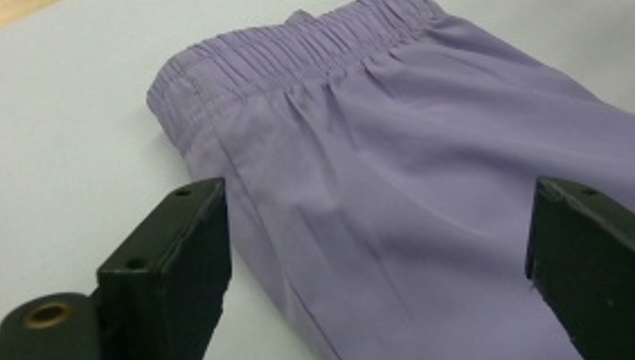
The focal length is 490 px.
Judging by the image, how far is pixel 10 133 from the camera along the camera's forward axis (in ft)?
0.781

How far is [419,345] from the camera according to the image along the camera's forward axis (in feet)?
0.565

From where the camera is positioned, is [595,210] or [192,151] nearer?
[595,210]

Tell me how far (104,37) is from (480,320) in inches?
9.53

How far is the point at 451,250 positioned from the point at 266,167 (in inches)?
2.92

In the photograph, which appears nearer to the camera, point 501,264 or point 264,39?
point 501,264

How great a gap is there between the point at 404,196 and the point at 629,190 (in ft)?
0.296

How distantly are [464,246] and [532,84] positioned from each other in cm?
9.2

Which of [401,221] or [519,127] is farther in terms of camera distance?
[519,127]

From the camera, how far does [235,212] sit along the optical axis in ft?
0.610

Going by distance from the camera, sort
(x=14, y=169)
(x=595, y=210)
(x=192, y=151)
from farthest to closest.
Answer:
(x=14, y=169), (x=192, y=151), (x=595, y=210)

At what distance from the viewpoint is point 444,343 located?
173mm

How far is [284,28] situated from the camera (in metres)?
0.222

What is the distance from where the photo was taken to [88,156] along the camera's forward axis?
22.9 cm

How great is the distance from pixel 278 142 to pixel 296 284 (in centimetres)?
5.3

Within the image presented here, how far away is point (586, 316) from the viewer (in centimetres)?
7.5

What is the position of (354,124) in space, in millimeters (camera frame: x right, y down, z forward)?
(16, -23, 201)

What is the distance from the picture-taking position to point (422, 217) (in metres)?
0.177

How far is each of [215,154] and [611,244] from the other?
0.146m

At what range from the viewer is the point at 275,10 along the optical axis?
0.284 meters

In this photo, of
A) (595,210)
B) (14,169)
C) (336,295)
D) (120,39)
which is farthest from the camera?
(120,39)

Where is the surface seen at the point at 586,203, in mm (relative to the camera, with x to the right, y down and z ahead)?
(43, 4, 76)

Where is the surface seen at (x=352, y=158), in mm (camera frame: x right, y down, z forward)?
(14, -8, 186)
